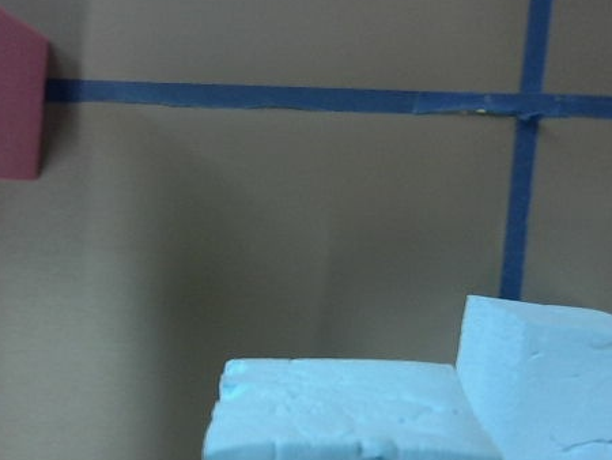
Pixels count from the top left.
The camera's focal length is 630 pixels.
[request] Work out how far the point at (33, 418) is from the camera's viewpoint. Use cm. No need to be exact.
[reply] 28 centimeters
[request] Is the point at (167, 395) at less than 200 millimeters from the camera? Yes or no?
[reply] no
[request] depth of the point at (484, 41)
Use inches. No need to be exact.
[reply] 11 inches
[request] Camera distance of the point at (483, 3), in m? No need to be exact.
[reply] 0.28 meters
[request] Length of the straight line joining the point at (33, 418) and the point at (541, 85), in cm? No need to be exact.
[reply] 27 centimeters
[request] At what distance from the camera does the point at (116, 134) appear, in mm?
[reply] 272 millimeters
